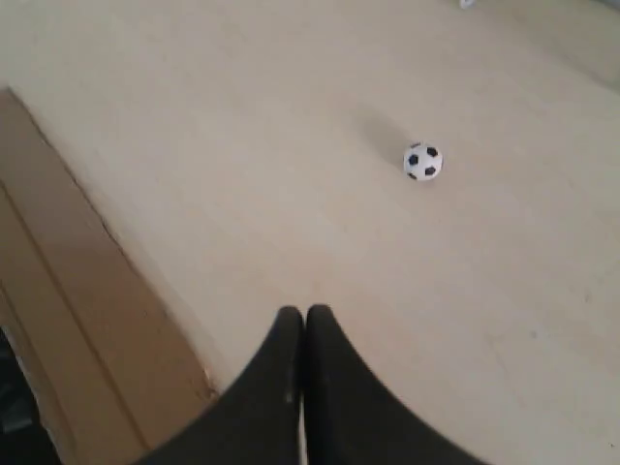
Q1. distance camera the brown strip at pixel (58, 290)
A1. Depth: 18.0 in.

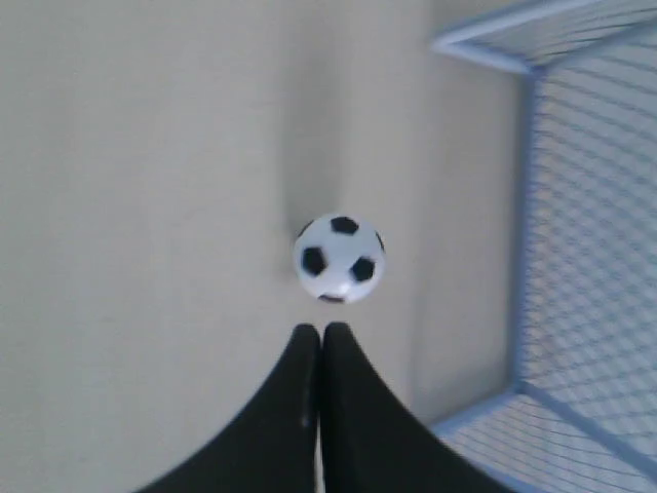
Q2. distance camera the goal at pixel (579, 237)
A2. Depth: 11.0 in.

